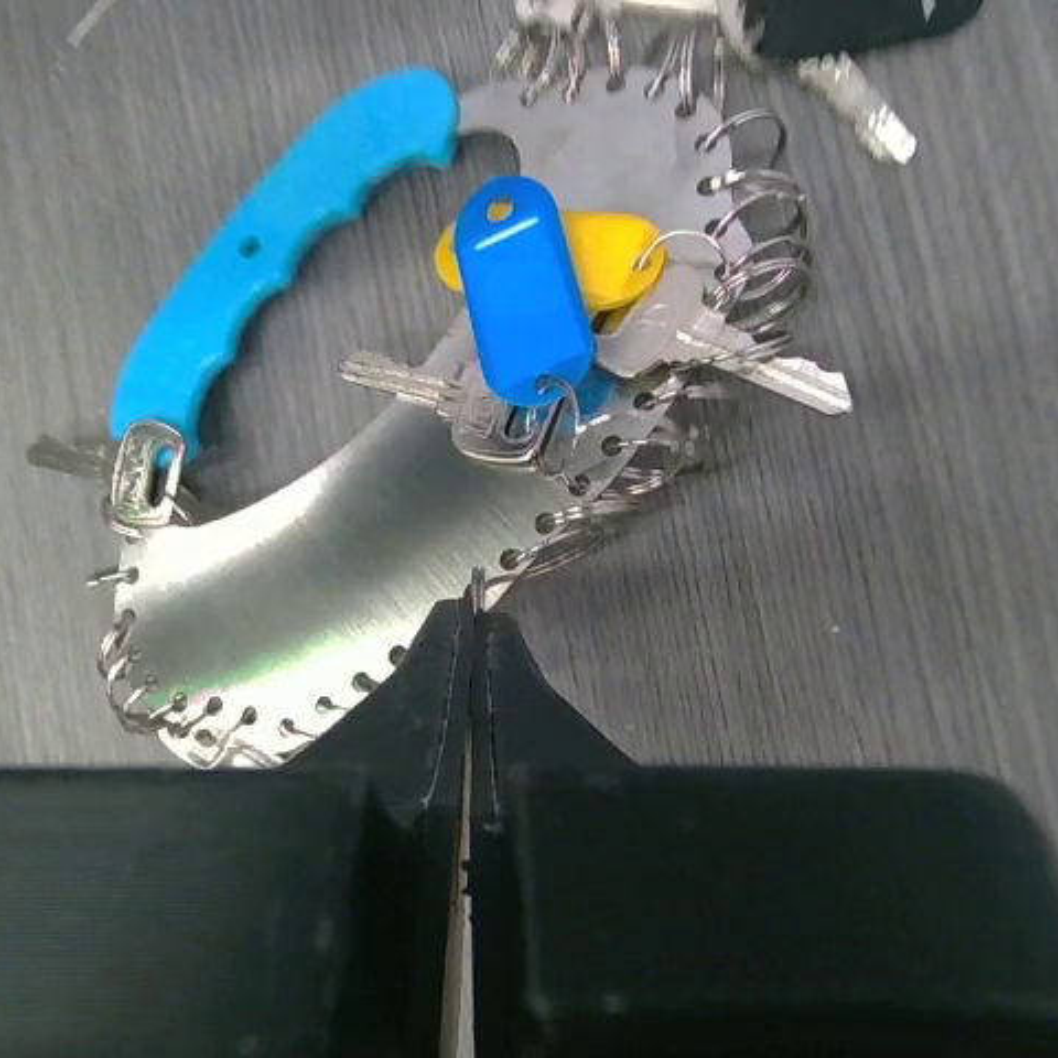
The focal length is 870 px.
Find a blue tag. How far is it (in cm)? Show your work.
Position in the image: (534, 336)
Edge pixels: (468, 306), (577, 276)
Span in pixels = √((577 - 468)² + (306 - 276)²) = 113 px
True span ≈ 2.1 cm
Distance from the camera = focal length · true span / span in pixels = 870 · 2.1 / 113 = 16.2 cm
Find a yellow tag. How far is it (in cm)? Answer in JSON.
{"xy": [607, 243], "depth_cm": 16.4}
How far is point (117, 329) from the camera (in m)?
0.225
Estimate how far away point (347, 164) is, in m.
0.200
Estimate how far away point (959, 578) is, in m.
0.178
